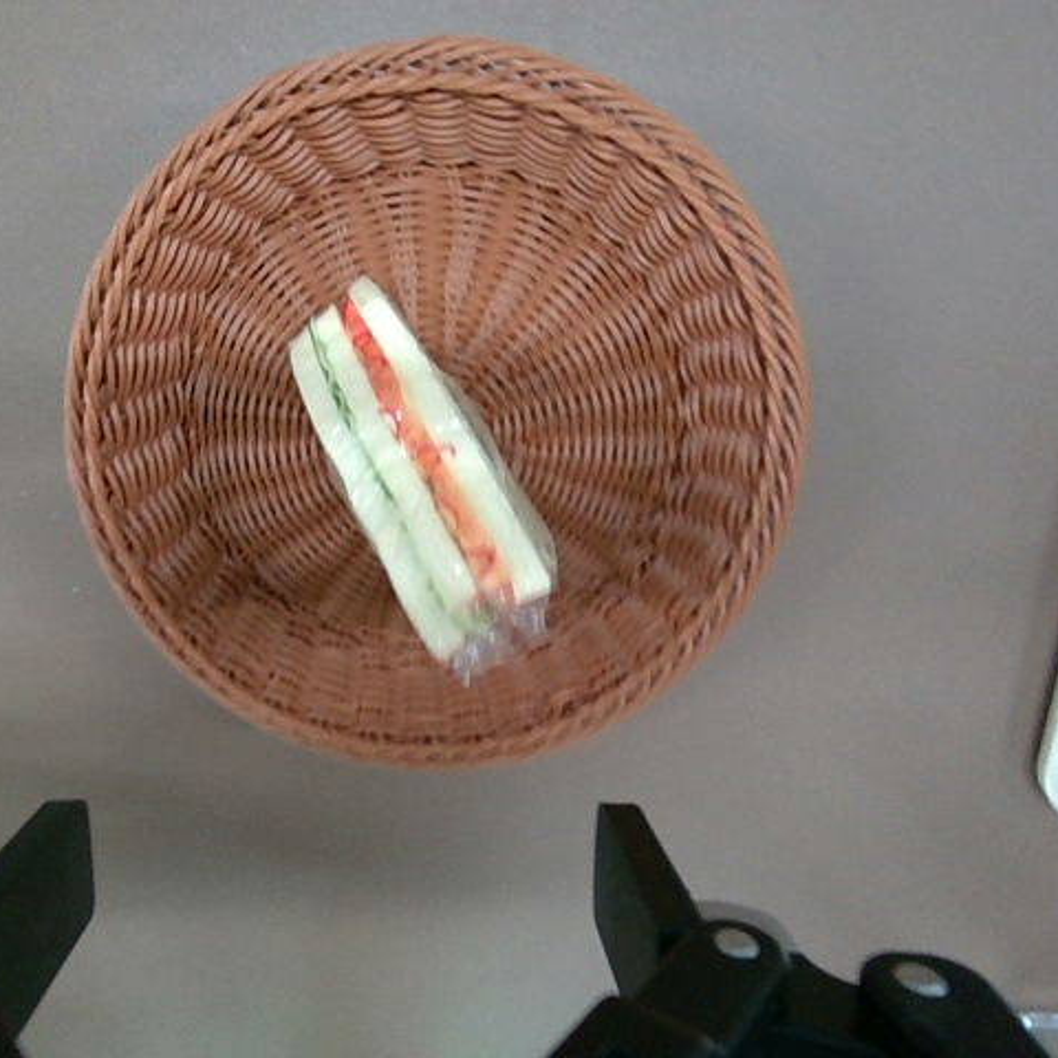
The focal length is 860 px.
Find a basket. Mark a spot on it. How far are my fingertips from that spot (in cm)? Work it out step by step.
Where the fingertips would meet: pixel (350, 814), depth: about 16.3 cm
Basket: pixel (571, 254), depth: about 35.1 cm
Forward = object depth - fingertip depth = 35.1 - 16.3 = 18.8 cm
Right of the fingertips: about 7.7 cm
Down from the fingertips: about -17.0 cm
Total distance = sqrt(forward^2 + right^2 + down^2) = sqrt(18.8^2 + 7.7^2 + (-17.0)^2) = 26.5 cm
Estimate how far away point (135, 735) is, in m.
0.449
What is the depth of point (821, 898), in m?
0.482
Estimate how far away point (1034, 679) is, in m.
0.433
